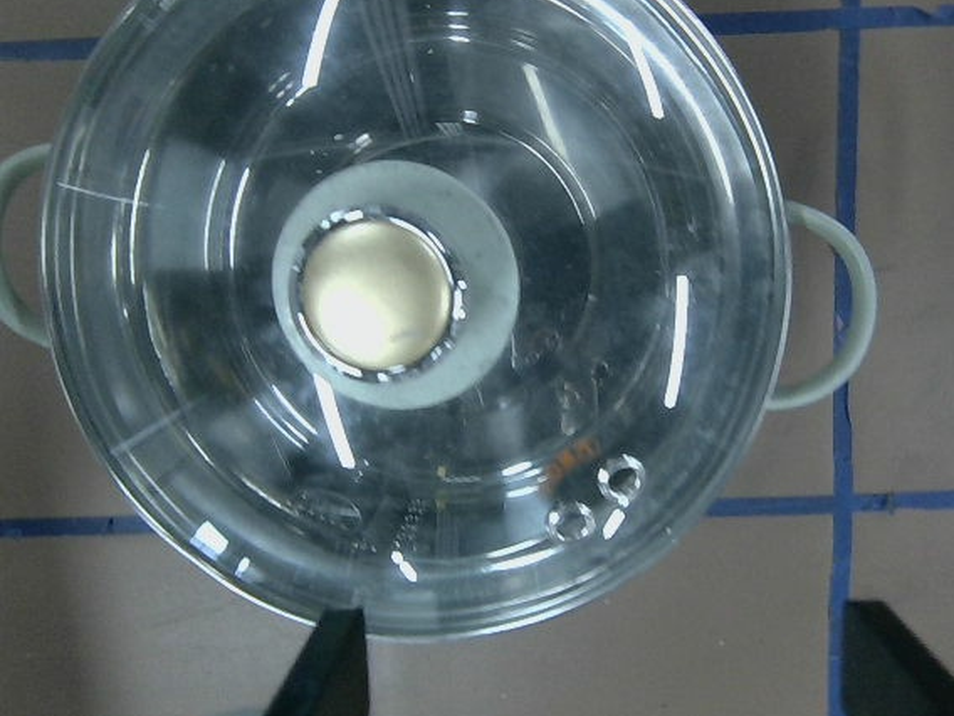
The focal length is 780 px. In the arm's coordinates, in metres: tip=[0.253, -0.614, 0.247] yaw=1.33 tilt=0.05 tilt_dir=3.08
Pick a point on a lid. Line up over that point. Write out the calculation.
Lid: pixel (415, 252)
Going straight down, the gripper lands at: (570, 420)
Error right in the image ≈ -0.041 m
Error up in the image ≈ 0.078 m
Image right, in the arm's axes = (cos(yaw), sin(yaw)) = (cos(1.33), sin(1.33)) = (0.238, 0.971)
Image up, in the arm's axes = (-sin(yaw), cos(yaw)) = (-0.971, 0.238)
Move = error right · image right + error up · image up = -0.041 · (0.238, 0.971) + 0.078 · (-0.971, 0.238) = (-0.085, -0.021) m
New position = tip + move = (0.253, -0.614) + (-0.085, -0.021) = (0.168, -0.635) m
Distance to move = √((-0.085)² + (-0.021)²) = 0.088 m
Already lined up (within 0.02 m)? 0.088 ≥ 0.02, so no
